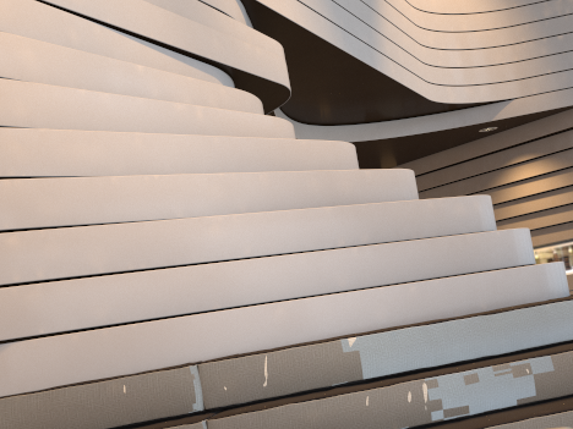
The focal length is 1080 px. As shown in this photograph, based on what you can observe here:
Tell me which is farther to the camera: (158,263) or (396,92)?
(396,92)

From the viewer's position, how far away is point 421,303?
4.31 meters

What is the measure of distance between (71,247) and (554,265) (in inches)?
88.0

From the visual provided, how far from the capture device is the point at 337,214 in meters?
4.40

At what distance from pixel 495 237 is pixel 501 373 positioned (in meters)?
1.06

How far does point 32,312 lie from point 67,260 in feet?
0.74

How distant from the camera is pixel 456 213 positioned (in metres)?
4.83

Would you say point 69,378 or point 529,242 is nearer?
point 69,378

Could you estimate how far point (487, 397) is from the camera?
3825 mm

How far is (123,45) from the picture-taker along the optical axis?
181 inches

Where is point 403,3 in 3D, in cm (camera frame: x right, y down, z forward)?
(105, -191, 993)

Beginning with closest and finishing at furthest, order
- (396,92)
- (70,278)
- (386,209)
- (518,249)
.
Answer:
(70,278), (386,209), (518,249), (396,92)

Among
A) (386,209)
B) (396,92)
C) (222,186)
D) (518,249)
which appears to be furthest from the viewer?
(396,92)

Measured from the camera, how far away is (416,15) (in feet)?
33.9

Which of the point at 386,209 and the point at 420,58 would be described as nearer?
the point at 386,209

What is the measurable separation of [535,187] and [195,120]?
304 inches

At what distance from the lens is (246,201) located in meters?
4.27

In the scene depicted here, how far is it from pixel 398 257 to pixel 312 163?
0.65 m

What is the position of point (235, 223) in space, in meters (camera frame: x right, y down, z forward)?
(-0.19, 0.03, 4.09)

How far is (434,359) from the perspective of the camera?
3.99 m

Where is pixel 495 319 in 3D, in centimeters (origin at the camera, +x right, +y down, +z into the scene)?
(79, 40, 413)

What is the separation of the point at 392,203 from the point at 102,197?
1.36m

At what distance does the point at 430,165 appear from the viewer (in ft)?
41.2
